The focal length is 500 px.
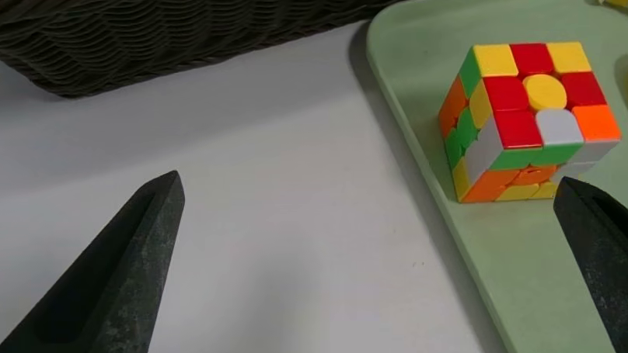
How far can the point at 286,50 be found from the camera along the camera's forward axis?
0.296 m

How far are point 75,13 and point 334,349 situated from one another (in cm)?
17.1

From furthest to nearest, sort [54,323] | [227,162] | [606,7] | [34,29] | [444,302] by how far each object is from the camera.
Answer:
[606,7] → [227,162] → [444,302] → [34,29] → [54,323]

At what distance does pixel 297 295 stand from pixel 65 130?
148 millimetres

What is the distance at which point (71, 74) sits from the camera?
0.245 m

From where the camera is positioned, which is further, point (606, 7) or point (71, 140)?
point (606, 7)

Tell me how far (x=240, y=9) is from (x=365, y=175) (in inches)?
4.00

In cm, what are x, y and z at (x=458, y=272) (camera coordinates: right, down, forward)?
(7.0, 4.7, 23.8)

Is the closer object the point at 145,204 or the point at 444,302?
the point at 145,204

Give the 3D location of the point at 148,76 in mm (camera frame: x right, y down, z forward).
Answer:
(-90, -54, 278)

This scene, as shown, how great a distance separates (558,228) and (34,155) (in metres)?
0.267

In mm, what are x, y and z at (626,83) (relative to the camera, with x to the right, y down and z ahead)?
(188, -56, 297)

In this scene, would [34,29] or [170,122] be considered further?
[170,122]

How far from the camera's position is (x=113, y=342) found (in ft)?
0.263

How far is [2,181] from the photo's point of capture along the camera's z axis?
0.813 feet

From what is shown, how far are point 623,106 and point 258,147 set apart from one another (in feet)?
0.699

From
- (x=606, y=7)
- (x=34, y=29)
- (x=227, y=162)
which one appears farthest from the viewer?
(x=606, y=7)

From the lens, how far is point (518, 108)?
213 millimetres

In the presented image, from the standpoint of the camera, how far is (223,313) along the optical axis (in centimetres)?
22.3

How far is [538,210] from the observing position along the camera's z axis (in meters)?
0.253

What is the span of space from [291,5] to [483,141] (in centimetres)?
12.1

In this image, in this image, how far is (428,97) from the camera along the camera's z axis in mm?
283

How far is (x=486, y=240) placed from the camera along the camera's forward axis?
24.4cm
